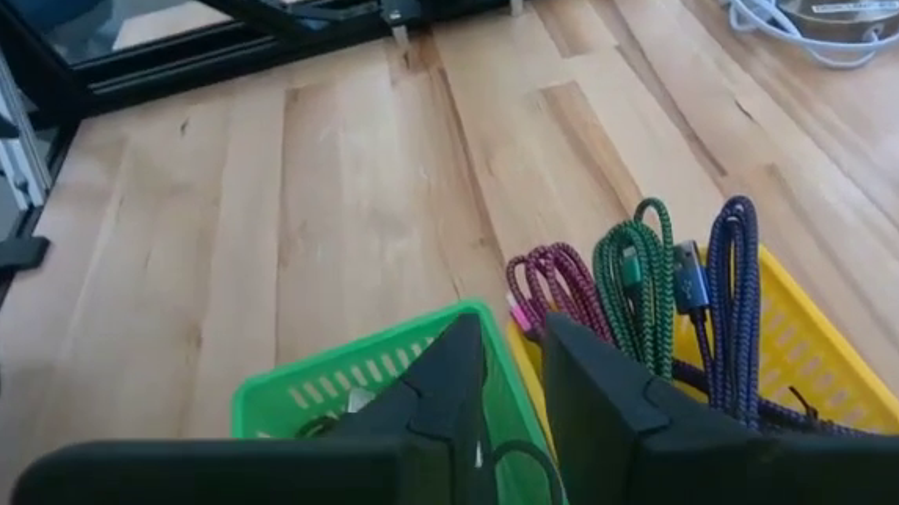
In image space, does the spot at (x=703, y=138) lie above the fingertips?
Yes
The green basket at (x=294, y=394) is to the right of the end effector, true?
No
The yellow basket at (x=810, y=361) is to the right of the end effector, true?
Yes
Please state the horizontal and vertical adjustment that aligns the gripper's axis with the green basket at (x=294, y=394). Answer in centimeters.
8.5 centimeters to the left, 8.0 centimeters down
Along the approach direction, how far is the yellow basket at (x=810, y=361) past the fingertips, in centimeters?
6.7 centimeters
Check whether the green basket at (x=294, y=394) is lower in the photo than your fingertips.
Yes
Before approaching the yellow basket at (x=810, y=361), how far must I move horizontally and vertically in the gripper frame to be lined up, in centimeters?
11.9 centimeters to the right, 5.1 centimeters down
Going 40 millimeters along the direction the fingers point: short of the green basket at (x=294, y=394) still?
Yes
